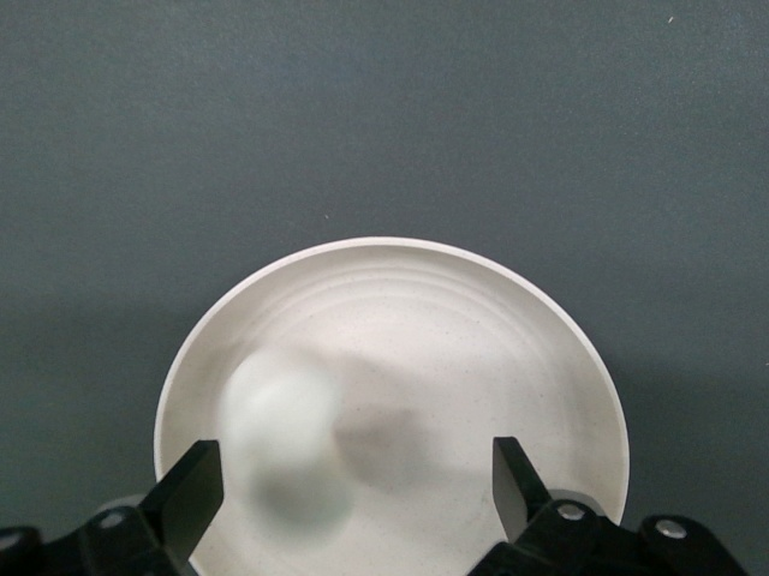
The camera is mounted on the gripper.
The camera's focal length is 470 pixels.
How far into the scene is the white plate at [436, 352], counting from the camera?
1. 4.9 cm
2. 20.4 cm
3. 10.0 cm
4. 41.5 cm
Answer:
2
